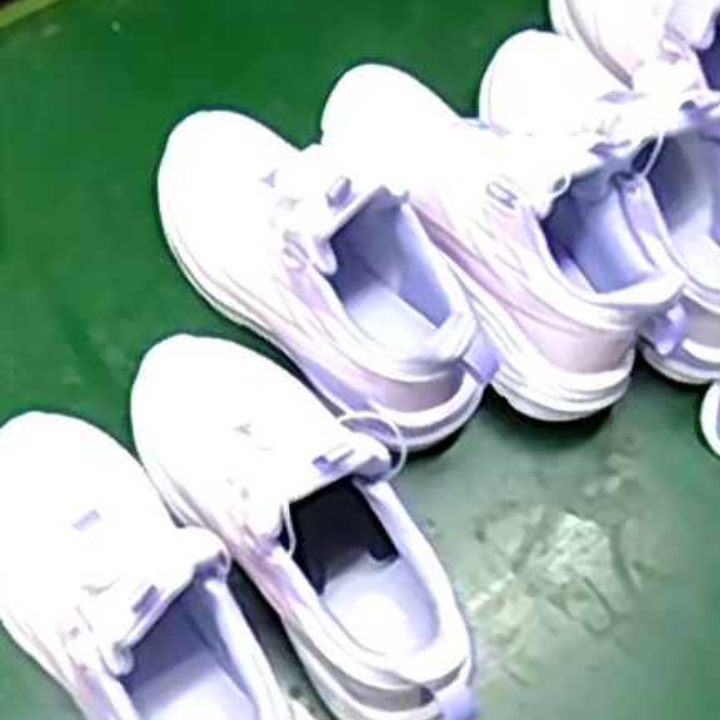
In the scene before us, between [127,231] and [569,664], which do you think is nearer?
[569,664]

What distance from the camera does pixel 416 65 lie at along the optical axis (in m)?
0.780

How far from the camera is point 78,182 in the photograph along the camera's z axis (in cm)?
71.5

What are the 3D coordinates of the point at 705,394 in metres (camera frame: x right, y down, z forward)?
(0.178, 0.017, 0.671)

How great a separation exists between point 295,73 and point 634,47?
202mm

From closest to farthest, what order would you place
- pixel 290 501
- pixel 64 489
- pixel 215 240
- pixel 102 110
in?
pixel 290 501
pixel 64 489
pixel 215 240
pixel 102 110

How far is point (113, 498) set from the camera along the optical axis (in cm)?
57.3

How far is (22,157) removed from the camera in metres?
0.718

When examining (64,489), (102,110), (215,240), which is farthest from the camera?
(102,110)

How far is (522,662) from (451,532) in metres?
0.070

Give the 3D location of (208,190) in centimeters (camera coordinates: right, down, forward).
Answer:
(-8.0, -9.0, 67.6)

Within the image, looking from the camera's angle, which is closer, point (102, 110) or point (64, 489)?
point (64, 489)

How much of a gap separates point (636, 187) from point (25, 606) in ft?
1.135

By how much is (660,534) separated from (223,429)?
22.9 cm

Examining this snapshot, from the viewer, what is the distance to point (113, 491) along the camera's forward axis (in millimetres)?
578

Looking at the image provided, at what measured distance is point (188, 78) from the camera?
29.91 inches

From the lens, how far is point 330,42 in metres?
0.784

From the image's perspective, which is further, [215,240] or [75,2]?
[75,2]

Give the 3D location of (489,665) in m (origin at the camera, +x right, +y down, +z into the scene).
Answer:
(0.060, 0.142, 0.616)

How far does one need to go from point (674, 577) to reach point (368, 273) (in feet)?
0.701

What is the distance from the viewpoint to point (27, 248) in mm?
700

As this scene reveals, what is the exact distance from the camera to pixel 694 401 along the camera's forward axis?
0.677m

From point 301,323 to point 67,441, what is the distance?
125 mm
